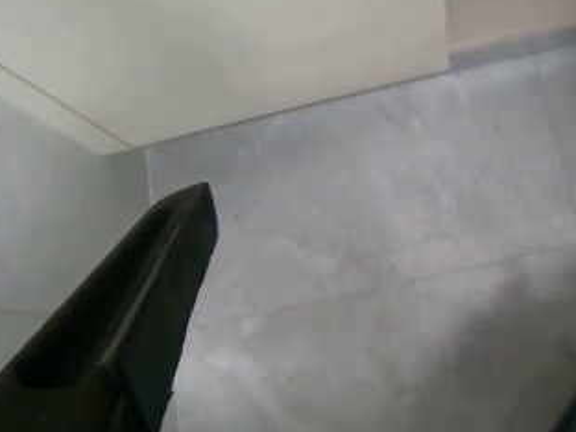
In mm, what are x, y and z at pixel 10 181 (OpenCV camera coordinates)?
(-258, -32, 627)

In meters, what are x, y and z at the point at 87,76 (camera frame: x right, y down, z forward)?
(-0.187, -0.133, 0.621)

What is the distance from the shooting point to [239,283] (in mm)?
822

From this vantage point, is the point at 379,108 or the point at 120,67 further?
the point at 379,108

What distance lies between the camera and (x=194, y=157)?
0.88 m

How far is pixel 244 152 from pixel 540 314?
17.78 inches

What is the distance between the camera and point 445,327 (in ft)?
2.41

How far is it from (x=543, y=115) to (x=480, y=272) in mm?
227

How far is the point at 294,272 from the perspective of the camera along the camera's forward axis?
805 mm

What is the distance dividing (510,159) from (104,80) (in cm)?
48.6

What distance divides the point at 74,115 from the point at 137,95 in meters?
0.07

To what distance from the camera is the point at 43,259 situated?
2.111 ft

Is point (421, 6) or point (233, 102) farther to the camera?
point (233, 102)

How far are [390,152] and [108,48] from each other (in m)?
0.38

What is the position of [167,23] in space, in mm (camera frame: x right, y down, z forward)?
(-102, -169, 557)

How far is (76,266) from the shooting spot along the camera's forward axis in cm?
69.1

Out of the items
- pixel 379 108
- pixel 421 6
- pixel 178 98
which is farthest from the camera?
pixel 379 108

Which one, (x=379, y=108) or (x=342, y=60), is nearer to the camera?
(x=342, y=60)

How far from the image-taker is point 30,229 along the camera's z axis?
0.64 metres

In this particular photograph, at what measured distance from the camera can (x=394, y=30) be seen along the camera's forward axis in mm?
609

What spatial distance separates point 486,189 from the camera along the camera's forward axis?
0.75 meters

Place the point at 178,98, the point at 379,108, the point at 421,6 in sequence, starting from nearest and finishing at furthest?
the point at 421,6
the point at 178,98
the point at 379,108

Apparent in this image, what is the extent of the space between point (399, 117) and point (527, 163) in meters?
0.18
